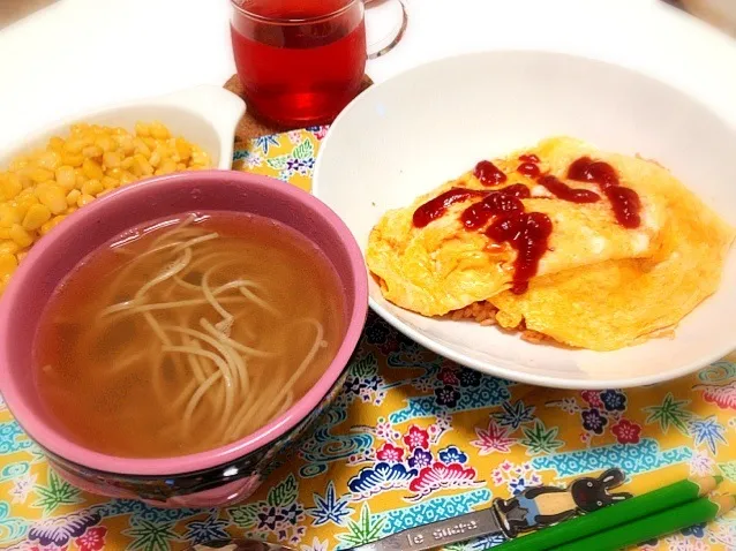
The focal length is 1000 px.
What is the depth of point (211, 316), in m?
0.422
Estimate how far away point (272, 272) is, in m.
0.434
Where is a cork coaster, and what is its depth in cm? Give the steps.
Location: (257, 125)
Opposite edges: (238, 125), (372, 83)
Apparent size = sqrt((372 - 238)**2 + (125 - 83)**2) = 140 px
Real size ~ 8.5 cm
Distance = focal length * real size / apparent size = 1000 * 8.5 / 140 = 60.7 cm
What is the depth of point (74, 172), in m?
0.527
